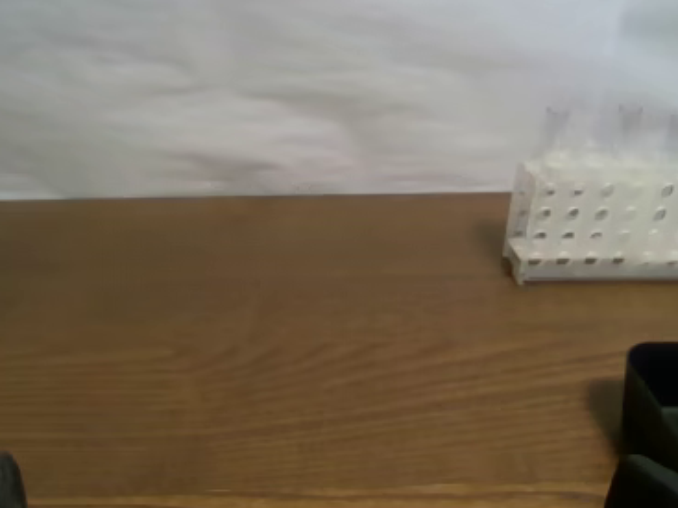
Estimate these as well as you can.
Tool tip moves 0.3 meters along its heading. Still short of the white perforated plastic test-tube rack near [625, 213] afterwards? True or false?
True
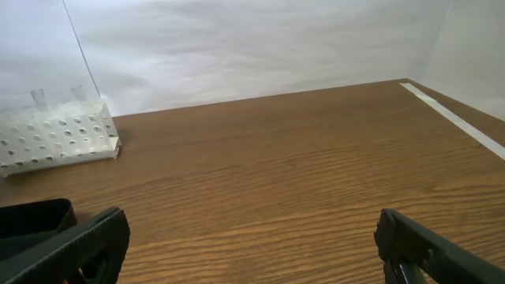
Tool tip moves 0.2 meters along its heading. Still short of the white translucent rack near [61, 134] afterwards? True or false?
True
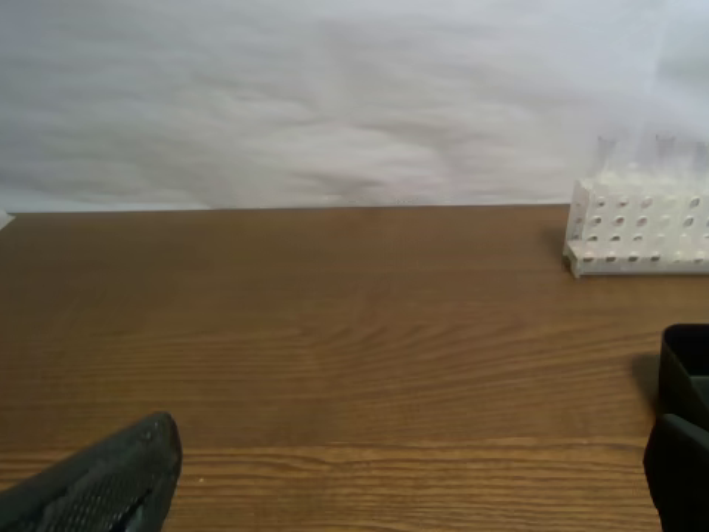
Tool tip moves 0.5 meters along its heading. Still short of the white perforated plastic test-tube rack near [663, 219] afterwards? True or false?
False
